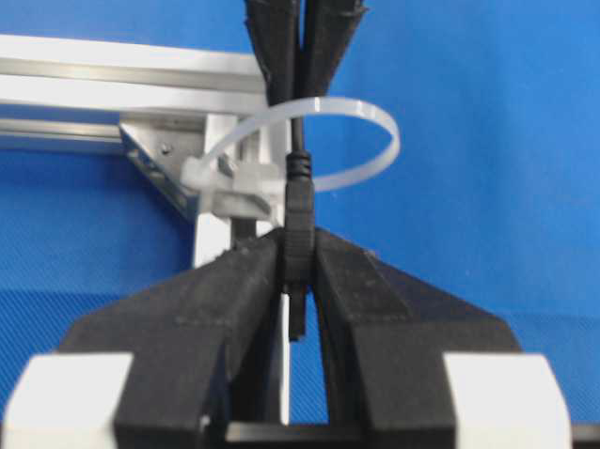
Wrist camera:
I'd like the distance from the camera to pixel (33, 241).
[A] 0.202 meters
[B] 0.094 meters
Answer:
[A]
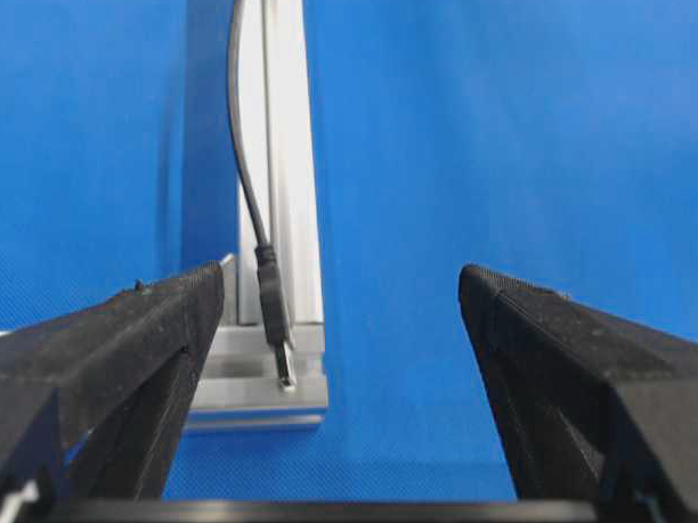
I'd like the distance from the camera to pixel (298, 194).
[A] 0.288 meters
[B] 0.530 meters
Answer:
[A]
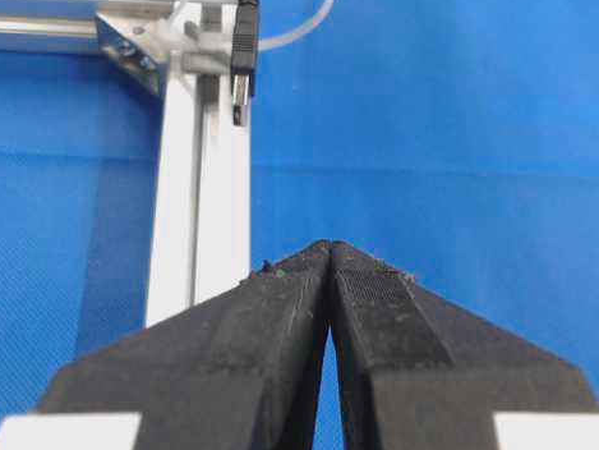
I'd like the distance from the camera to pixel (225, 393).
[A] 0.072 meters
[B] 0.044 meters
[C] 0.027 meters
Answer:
[A]
